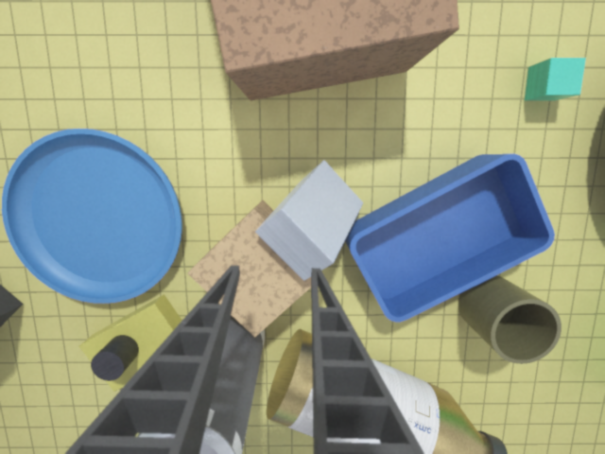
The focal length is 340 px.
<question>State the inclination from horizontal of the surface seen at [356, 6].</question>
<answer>0 degrees</answer>
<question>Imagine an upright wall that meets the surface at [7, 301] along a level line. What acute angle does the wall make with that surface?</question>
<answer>0 degrees</answer>
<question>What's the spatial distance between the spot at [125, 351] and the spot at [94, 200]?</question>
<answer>11.9 cm</answer>
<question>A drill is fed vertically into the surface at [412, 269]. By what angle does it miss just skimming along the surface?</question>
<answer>90 degrees</answer>
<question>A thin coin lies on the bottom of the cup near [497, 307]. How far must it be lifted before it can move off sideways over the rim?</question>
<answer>4.5 cm</answer>
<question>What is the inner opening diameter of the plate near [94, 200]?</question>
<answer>12.6 cm</answer>
